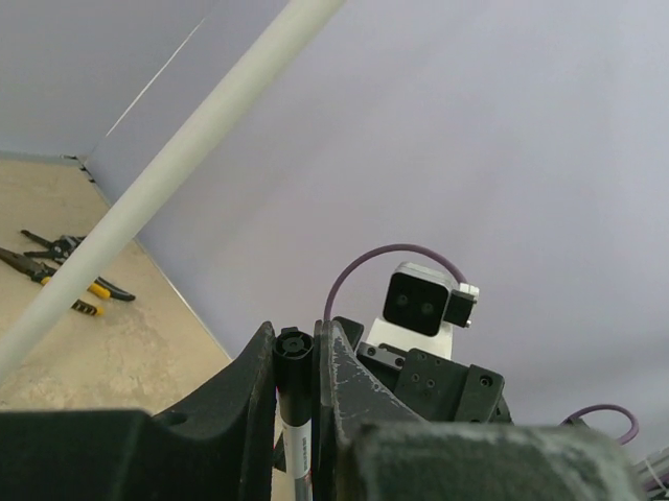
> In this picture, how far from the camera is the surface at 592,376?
About 68.7 cm
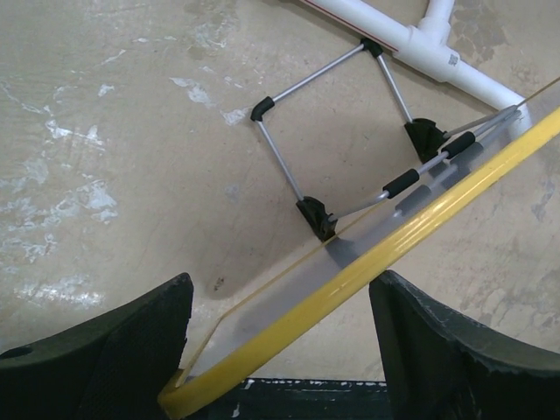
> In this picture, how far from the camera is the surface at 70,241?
About 32.1 cm
